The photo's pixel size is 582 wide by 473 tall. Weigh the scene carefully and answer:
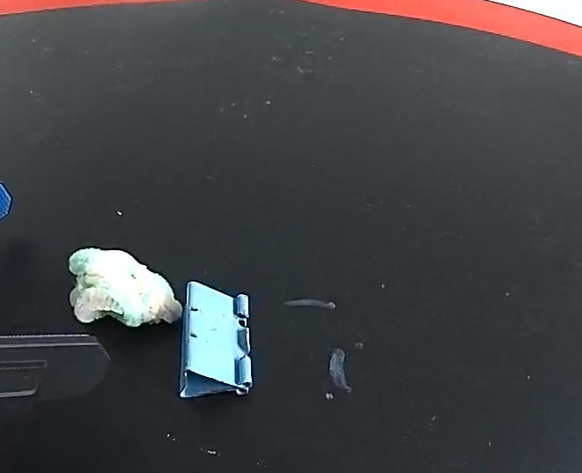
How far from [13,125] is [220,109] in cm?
11.3

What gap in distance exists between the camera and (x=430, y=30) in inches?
13.11

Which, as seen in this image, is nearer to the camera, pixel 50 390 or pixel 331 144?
pixel 50 390

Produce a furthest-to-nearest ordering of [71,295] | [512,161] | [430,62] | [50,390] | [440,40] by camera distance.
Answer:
[440,40], [430,62], [512,161], [71,295], [50,390]

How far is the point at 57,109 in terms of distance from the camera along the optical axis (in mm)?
268

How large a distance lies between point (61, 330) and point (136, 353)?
29mm

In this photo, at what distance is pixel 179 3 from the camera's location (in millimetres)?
372

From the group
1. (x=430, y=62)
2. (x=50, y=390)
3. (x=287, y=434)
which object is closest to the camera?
(x=50, y=390)

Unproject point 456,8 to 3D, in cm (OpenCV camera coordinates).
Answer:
(12.5, -17.6, 37.2)

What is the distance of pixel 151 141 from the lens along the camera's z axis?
0.239m

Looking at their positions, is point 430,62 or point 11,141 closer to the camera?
point 11,141

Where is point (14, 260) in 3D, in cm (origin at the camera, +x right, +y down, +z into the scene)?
(-10.5, 0.6, 18.8)

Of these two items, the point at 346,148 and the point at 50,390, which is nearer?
the point at 50,390

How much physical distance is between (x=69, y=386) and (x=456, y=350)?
0.112 metres

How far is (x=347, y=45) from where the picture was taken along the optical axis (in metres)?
0.310

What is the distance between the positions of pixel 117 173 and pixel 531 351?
0.574 ft

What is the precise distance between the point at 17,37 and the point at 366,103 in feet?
0.901

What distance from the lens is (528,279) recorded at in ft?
0.591

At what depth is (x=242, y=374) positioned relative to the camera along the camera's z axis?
0.476 feet

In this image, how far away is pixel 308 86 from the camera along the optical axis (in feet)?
0.894

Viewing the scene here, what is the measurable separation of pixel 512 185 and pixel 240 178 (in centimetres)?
11.4

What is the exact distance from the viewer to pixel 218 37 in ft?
1.051

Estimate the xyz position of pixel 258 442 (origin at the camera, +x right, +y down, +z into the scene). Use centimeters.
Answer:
(-0.8, 5.5, 13.8)
